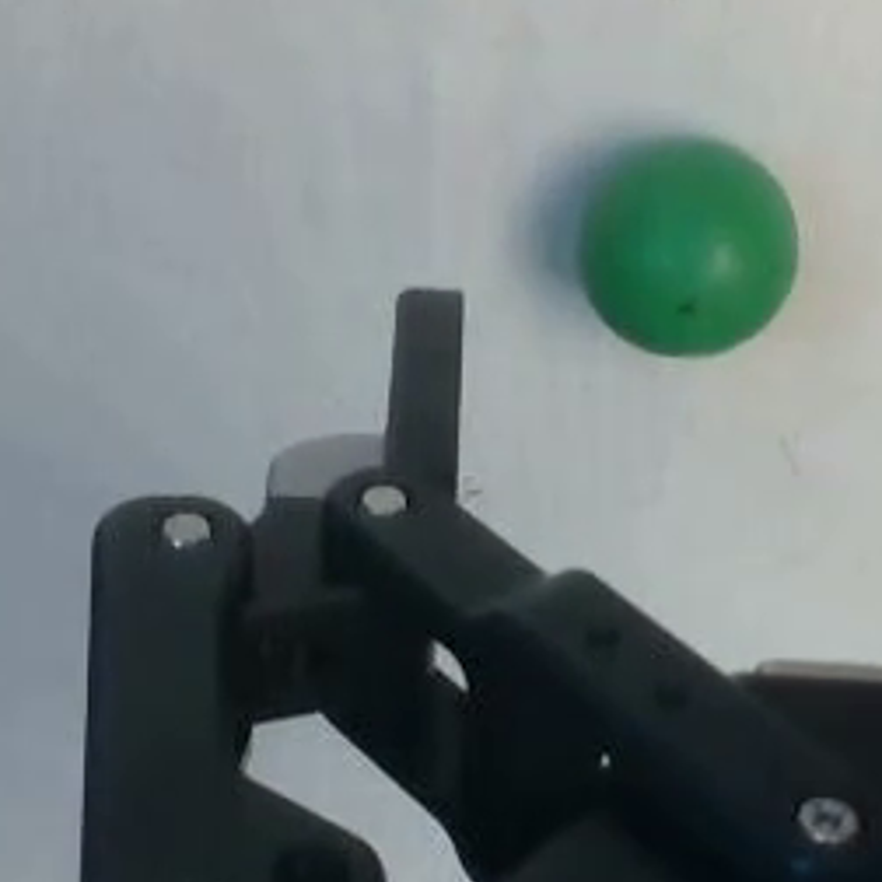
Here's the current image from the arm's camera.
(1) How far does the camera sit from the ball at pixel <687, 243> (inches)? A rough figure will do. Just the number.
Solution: 16
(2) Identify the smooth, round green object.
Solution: It is a green ball.
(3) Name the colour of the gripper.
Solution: Black or very dark grey.
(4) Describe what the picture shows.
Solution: A dark jointed gripper reaches in from the bottom over a pale surface, with a green ball resting at the upper right.
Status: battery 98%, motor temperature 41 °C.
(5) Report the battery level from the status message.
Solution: The battery level is 98%.
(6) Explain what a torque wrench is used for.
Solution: A torque wrench is used to tighten bolts or nuts to a specific torque.
